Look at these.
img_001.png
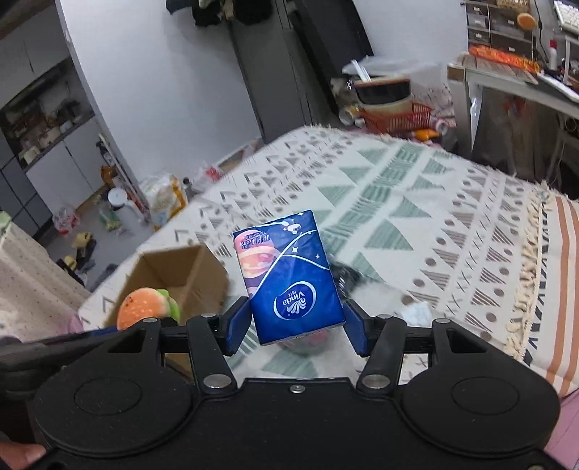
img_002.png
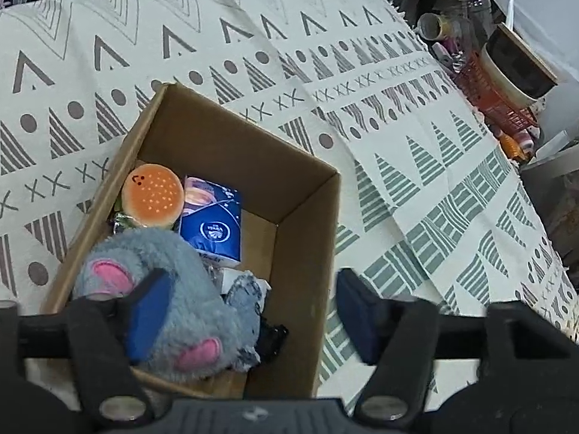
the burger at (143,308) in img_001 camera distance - 172 millimeters
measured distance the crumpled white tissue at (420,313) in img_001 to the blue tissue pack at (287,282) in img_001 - 235 millimeters
